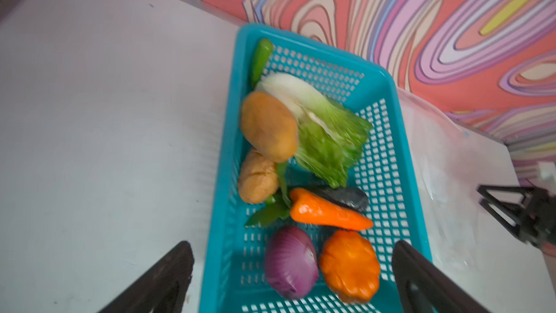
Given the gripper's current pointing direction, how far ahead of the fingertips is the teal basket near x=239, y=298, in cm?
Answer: 7.8
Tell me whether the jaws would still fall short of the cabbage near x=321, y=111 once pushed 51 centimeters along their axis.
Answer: no
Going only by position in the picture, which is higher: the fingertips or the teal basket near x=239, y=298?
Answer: the fingertips
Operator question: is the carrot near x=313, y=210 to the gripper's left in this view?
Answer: no
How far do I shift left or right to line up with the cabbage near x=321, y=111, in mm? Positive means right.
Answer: 46
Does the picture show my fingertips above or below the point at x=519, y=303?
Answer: above
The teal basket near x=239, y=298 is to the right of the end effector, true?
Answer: no
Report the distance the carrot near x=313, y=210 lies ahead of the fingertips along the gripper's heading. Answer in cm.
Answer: 13.2
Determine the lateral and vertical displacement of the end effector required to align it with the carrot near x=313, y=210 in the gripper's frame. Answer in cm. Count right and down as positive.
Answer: (3.0, 10.8)
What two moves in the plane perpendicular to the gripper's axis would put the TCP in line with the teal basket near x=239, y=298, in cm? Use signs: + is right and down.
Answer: (-6.1, 18.6)
